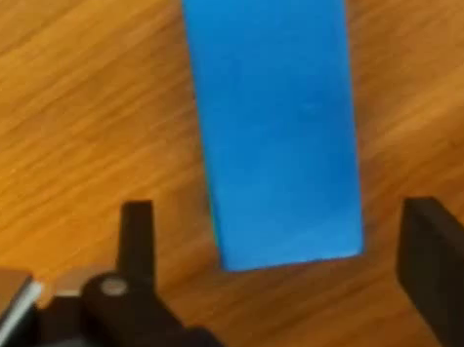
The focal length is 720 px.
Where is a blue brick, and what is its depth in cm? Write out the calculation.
Position in the image: (278, 112)
Opposite edges: (198, 121), (352, 100)
Size in the image = sqrt((352 - 198)^2 + (121 - 100)^2) = 155 px
Actual size: about 3.2 cm
Depth = focal length * actual size / size in the image = 720 * 3.2 / 155 = 14.9 cm
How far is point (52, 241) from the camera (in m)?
0.192
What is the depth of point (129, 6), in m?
0.170
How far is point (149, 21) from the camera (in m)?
0.171
